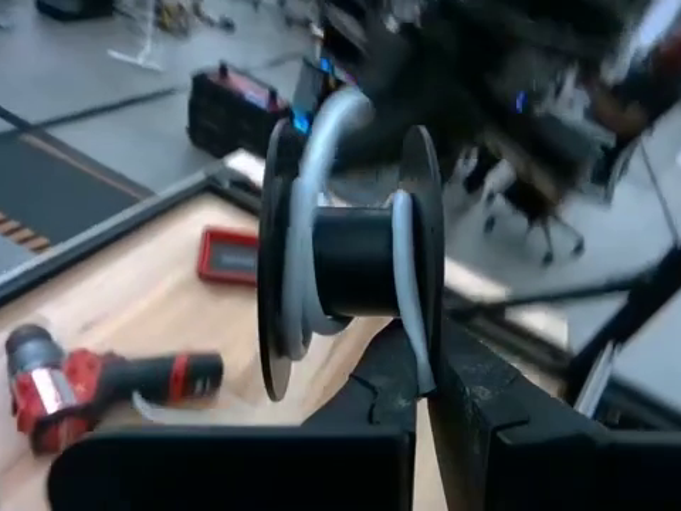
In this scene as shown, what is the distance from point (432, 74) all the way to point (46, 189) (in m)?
2.18

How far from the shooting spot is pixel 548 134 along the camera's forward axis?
207 mm

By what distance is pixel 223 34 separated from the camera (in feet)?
13.18

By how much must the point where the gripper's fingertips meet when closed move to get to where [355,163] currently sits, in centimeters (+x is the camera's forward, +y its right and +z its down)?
(11.7, -1.0, -6.5)

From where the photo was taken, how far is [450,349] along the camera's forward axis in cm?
8.5

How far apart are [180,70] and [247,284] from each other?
3.02m

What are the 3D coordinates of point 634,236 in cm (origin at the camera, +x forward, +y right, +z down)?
(319.1, 214.5, -14.0)

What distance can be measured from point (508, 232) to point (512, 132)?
2661mm

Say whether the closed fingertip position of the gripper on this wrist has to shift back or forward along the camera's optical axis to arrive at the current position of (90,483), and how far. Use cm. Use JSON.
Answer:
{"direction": "back", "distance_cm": 7.1}

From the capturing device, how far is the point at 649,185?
422.1 cm

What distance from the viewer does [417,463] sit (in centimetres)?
56.0

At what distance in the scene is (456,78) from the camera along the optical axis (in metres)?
0.21

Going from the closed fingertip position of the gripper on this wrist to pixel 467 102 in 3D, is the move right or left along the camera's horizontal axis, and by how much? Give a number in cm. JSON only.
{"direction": "right", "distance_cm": 4.1}

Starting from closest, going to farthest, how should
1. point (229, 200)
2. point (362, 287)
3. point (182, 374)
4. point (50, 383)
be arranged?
1. point (362, 287)
2. point (50, 383)
3. point (182, 374)
4. point (229, 200)

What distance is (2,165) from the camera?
6.657 feet

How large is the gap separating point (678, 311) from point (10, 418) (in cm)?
300.2

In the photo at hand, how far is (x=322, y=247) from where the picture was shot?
0.367 ft

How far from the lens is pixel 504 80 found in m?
0.21

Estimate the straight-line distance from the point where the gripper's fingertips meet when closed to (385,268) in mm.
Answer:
18

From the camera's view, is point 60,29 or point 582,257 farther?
point 60,29

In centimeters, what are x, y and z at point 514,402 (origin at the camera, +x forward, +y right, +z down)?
(6.3, 2.5, 2.1)

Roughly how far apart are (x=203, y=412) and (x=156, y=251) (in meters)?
0.29

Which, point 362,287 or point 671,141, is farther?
point 671,141

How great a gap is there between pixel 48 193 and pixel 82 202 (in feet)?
0.45

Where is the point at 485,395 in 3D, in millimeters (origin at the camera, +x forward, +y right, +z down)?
(66, 21, 20)

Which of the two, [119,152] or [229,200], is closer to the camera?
[229,200]

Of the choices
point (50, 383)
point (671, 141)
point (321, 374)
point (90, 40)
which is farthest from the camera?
point (671, 141)
